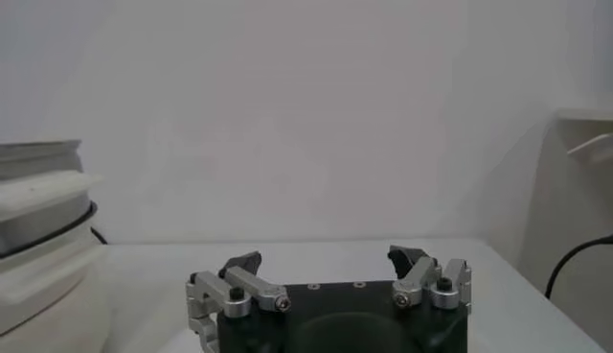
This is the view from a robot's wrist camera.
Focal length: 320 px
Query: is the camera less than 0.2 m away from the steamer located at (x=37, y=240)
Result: No.
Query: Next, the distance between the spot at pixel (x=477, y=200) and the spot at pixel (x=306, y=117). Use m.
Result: 0.336
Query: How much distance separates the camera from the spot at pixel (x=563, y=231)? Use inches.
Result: 21.9
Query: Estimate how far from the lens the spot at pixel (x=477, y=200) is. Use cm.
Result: 56.0
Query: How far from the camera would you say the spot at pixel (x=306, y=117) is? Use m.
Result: 0.543
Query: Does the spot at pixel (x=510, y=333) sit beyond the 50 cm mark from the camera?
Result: No.
